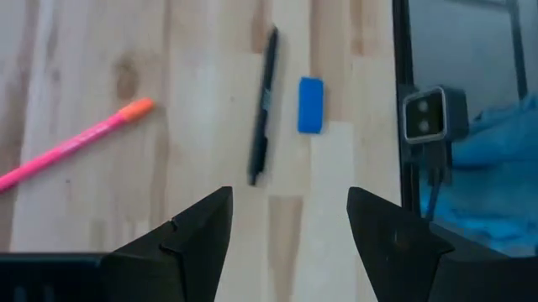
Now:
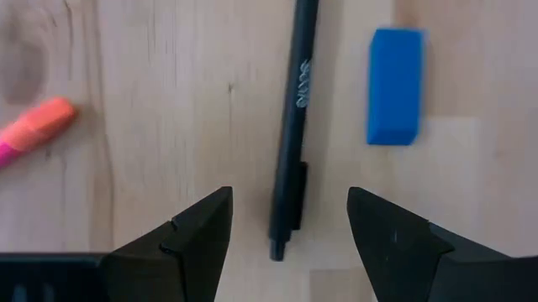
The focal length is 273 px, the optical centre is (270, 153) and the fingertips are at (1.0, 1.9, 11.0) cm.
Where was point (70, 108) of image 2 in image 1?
[151, 102]
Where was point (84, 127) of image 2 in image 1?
[156, 113]
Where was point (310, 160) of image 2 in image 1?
[269, 136]
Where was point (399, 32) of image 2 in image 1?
[312, 79]
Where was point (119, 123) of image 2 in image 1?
[175, 112]
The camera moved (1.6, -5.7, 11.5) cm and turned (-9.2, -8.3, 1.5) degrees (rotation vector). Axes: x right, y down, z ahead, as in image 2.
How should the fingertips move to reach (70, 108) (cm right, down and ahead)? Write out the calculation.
Same point in image 1: (151, 102)
Lens distortion: small
With the camera's turn undone = (151, 102) rotated by (9.2, 8.3, -1.5) degrees = (190, 61)
Disparity in x = 190 - 70 = 120 px
Pixels from centre = 190 - 270 = -80 px
Depth = (focal length × move right - pixels from centre × move ahead) / disparity = (273 × 1.6 - (-80) × 11.5) / 120 = (436.8 - (-920)) / 120 = 1356.8 / 120 = 11.3 cm
Right of the camera = (x - centre x) × depth / focal length = (70 - 270) × 11.3 / 273 = -8.3 cm
Down from the camera = (y - centre y) × depth / focal length = (108 - 153) × 11.3 / 273 = -1.9 cm
Offset = (right, down, depth) - fingertips = (-8.3, -1.9, 11.3) - (1.0, 1.9, 11.0) = (-9.3, -3.8, 0.3) cm
Is that point where the fingertips would close? no
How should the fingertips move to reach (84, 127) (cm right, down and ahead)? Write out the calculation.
Same point in image 1: (156, 113)
Lens distortion: small
With the camera's turn undone = (156, 113) rotated by (9.2, 8.3, -1.5) degrees = (195, 72)
Disparity in x = 195 - 84 = 111 px
Pixels from centre = 195 - 270 = -75 px
Depth = (focal length × move right - pixels from centre × move ahead) / disparity = (273 × 1.6 - (-75) × 11.5) / 111 = (436.8 - (-862.5)) / 111 = 1299.3 / 111 = 11.7 cm
Right of the camera = (x - centre x) × depth / focal length = (84 - 270) × 11.7 / 273 = -8.0 cm
Down from the camera = (y - centre y) × depth / focal length = (127 - 153) × 11.7 / 273 = -1.1 cm
Offset = (right, down, depth) - fingertips = (-8.0, -1.1, 11.7) - (1.0, 1.9, 11.0) = (-9.0, -3.0, 0.7) cm
Is that point where the fingertips would close? no
